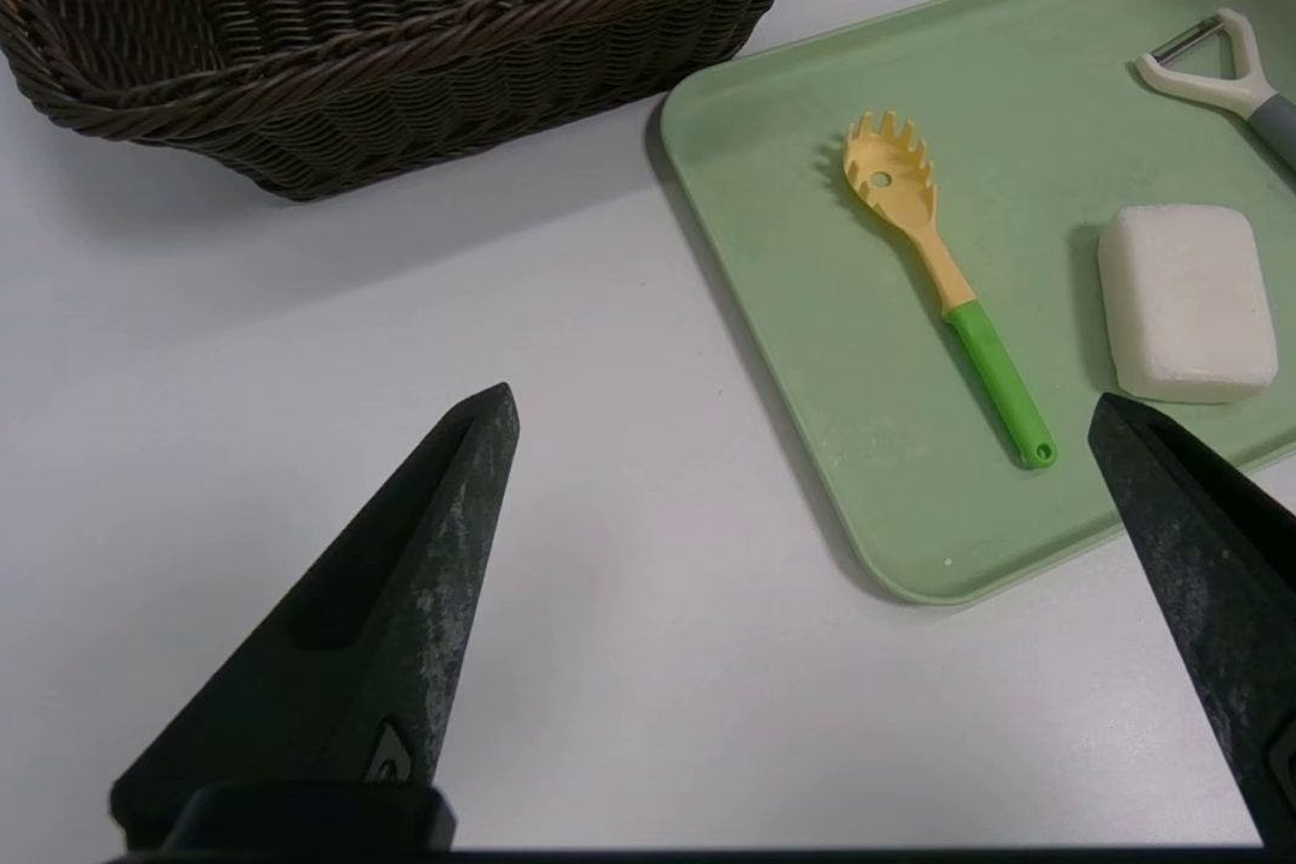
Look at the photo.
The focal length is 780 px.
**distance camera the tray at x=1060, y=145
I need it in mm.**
Approximately 371 mm.

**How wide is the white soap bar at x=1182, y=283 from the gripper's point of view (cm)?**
About 6.4 cm across.

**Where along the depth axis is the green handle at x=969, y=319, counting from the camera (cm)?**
32.4 cm.

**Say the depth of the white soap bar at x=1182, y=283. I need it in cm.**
The white soap bar at x=1182, y=283 sits about 31.8 cm away.

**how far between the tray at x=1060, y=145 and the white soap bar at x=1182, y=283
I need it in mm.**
I get 98 mm.

